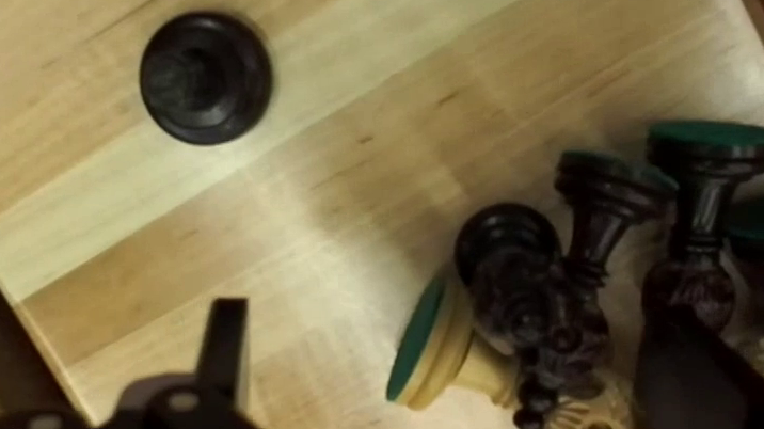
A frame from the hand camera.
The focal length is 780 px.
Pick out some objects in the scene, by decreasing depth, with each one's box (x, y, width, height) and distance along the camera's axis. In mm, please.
1. dark brown chess piece: [140, 13, 133, 132], 210 mm
2. dark brown chess piece: [455, 203, 106, 150], 196 mm
3. light wooden chess piece: [386, 272, 130, 138], 188 mm

